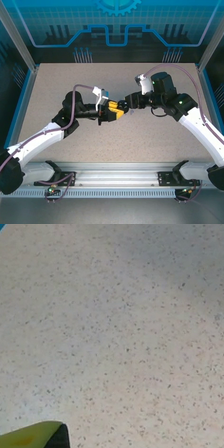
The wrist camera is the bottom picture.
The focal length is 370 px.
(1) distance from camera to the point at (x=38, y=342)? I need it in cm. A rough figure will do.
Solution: 54cm
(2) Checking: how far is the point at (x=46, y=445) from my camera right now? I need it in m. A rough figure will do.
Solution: 0.08m
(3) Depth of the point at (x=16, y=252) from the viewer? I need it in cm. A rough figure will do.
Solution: 64cm
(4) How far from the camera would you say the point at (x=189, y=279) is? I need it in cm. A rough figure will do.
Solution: 45cm
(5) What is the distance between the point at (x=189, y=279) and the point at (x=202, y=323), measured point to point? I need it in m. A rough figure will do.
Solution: 0.06m
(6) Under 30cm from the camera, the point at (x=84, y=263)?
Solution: no
